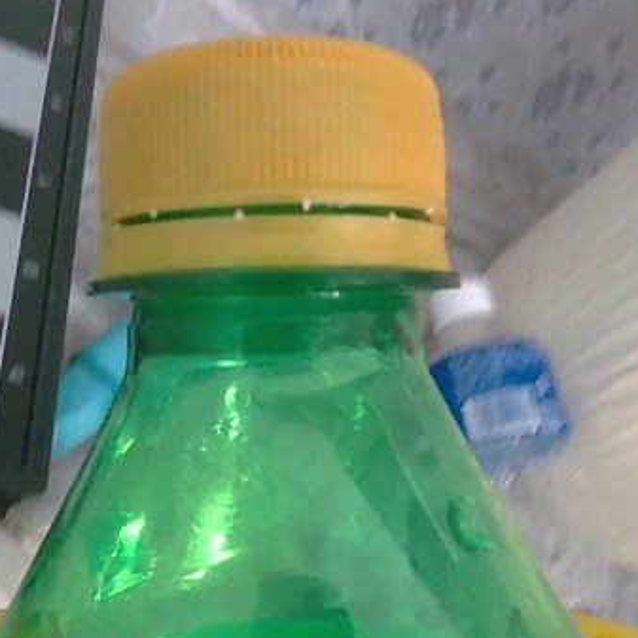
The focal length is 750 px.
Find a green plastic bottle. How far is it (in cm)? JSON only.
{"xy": [283, 544], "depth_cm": 5.4}
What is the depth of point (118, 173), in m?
0.063
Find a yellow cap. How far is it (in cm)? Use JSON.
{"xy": [271, 156], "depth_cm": 5.5}
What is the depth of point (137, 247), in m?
0.060
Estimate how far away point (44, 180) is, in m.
0.270
